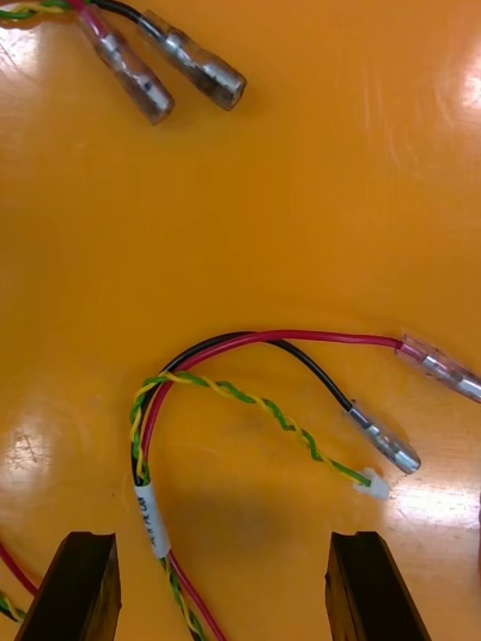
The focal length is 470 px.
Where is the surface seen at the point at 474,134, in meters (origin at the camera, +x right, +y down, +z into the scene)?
(0.046, -0.037, 0.094)

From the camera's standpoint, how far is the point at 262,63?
9.0 cm

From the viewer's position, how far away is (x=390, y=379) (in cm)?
11.1

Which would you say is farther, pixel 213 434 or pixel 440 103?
pixel 213 434

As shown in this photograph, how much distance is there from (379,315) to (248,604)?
9.2cm

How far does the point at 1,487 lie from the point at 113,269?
6.8 cm

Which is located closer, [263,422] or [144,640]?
[263,422]

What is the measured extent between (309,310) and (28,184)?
66 millimetres

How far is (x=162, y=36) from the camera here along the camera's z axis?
8.5cm

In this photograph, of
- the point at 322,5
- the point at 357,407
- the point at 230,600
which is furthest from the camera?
the point at 230,600

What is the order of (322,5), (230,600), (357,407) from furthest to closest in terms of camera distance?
(230,600), (357,407), (322,5)

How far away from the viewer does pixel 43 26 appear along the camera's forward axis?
87 millimetres

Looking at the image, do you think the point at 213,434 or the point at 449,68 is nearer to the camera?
the point at 449,68

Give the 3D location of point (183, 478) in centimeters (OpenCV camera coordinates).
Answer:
(-1.5, 4.1, 12.0)

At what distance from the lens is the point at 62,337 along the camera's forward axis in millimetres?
108

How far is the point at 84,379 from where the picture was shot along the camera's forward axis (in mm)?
111

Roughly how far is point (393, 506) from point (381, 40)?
107mm

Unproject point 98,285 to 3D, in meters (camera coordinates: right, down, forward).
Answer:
(-0.031, -0.008, 0.104)

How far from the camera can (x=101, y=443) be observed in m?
0.117

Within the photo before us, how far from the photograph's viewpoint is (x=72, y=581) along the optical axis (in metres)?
0.086

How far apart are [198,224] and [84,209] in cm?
2.4

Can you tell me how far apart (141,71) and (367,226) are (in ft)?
0.176

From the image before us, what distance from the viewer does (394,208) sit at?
9.8 centimetres
